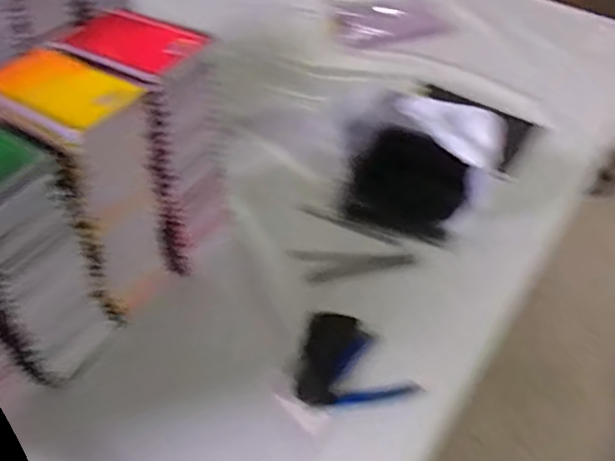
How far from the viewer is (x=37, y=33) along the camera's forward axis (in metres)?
0.706

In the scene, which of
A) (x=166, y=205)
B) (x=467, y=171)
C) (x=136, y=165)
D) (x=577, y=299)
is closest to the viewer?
(x=136, y=165)

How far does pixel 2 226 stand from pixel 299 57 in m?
0.683

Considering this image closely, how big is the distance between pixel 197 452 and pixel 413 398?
22.8 centimetres

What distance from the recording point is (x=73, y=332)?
57.9cm

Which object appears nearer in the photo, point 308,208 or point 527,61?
point 308,208

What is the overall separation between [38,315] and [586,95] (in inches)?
46.95

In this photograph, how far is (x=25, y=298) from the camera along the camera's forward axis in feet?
1.630

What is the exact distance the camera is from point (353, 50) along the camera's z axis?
3.562ft

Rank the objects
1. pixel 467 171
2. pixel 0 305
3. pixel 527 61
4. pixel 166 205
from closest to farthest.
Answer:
1. pixel 0 305
2. pixel 166 205
3. pixel 467 171
4. pixel 527 61

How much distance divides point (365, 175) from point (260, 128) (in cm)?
21.2

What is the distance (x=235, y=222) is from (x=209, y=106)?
16.6cm

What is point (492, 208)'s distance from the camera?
0.793 meters

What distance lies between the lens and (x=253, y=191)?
0.802 m

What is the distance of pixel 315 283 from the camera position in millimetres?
713

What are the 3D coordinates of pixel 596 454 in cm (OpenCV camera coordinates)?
(66.9, 52.0, 137.9)

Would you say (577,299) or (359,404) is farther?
(577,299)

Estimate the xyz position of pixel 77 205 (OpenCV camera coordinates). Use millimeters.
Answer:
(-198, -21, 506)

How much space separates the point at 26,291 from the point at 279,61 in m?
0.640

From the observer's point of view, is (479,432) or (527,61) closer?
(527,61)

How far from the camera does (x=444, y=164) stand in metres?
0.803

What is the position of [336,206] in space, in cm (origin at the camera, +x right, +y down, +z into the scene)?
(3.9, -3.2, 80.5)

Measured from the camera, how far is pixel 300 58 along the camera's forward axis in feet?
3.344
